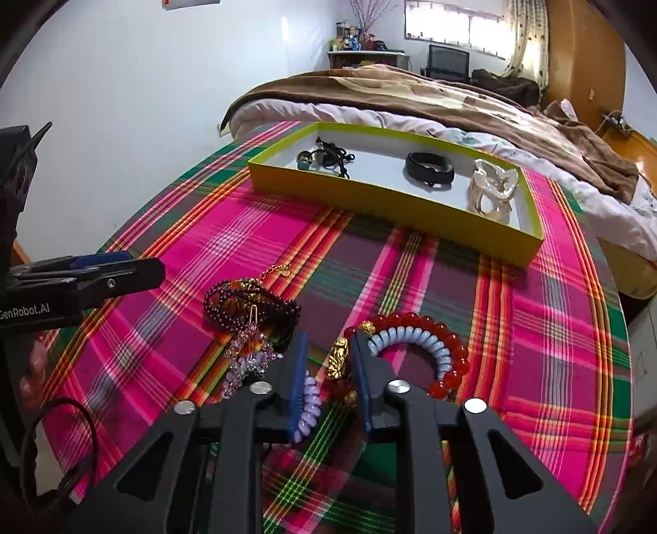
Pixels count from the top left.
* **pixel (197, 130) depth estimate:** 46 in
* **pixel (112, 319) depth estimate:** 6 in
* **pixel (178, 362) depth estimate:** 5 in
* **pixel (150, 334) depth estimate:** 6 in
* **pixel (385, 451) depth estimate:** 4 in
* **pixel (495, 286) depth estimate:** 6 in
